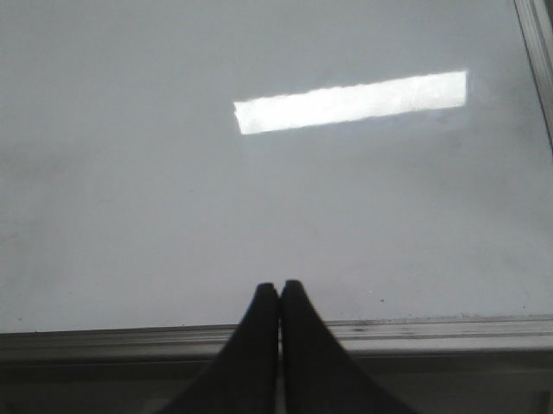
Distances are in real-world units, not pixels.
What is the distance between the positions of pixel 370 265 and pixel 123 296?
0.164m

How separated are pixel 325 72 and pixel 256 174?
0.092 meters

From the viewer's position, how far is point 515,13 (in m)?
0.302

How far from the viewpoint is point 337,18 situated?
32.1 cm

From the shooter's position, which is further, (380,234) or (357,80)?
(357,80)

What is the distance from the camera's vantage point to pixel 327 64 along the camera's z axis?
312mm

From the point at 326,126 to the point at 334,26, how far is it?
0.267 ft

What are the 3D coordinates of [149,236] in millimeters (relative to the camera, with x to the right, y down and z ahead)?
(-90, 27, 293)

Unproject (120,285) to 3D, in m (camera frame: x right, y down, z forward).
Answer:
(-0.107, 0.059, 0.286)

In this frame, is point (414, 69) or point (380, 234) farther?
point (414, 69)

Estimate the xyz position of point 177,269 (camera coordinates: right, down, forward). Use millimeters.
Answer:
(-69, 48, 284)

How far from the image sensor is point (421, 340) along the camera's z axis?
9.86 inches

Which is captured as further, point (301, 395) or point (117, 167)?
point (117, 167)

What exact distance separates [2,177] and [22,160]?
19 millimetres

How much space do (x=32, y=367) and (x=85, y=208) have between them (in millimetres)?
110

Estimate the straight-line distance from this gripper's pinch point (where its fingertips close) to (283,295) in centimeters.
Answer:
1.7

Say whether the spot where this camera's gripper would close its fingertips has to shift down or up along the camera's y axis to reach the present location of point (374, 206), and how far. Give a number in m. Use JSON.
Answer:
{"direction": "up", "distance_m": 0.026}

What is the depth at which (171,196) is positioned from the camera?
0.982 ft

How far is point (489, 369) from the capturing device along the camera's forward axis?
257mm

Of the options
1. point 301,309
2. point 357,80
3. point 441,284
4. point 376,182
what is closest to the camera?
point 301,309

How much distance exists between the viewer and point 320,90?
30.7cm

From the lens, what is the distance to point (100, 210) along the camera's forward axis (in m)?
0.304

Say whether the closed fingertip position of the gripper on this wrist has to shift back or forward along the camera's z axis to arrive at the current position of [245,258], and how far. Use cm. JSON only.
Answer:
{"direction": "forward", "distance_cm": 16.3}

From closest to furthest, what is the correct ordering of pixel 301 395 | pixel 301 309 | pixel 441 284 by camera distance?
pixel 301 395
pixel 301 309
pixel 441 284

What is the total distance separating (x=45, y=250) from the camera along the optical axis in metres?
0.301

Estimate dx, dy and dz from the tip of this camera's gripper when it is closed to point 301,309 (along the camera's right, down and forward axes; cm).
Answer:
(0.4, -0.7, -2.3)

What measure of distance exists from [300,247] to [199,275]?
70mm
